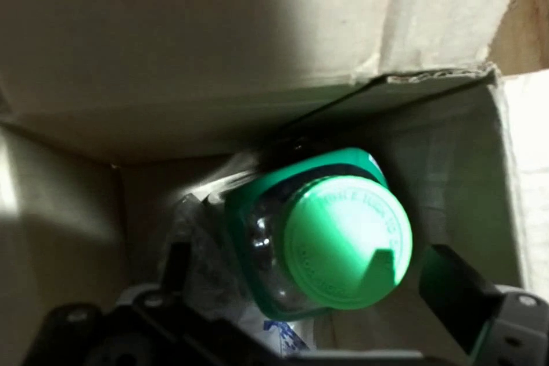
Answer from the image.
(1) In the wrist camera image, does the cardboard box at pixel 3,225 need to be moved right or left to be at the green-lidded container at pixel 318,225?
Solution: Right.
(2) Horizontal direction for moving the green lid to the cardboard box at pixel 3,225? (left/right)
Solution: Left.
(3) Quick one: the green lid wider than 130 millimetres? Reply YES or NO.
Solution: NO.
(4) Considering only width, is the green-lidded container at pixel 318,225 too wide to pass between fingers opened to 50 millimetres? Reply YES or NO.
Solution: YES.
